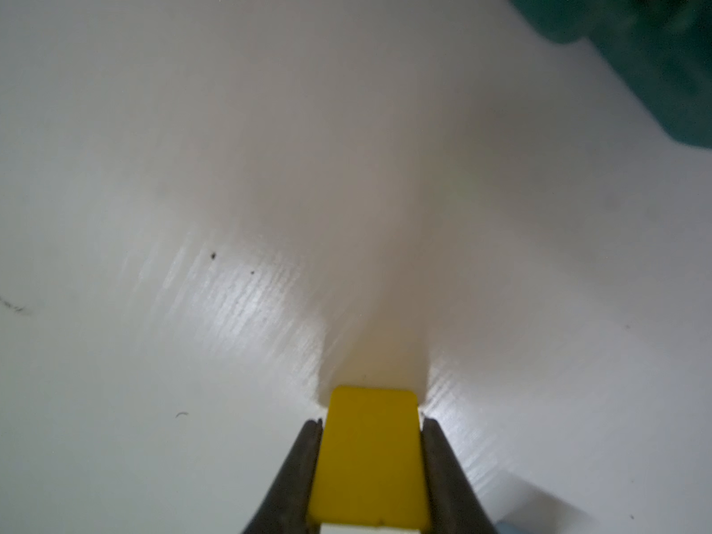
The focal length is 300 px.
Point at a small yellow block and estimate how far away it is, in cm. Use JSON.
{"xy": [370, 490], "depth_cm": 7.1}
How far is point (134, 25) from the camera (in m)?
0.067
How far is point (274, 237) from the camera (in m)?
0.084
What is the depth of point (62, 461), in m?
0.118
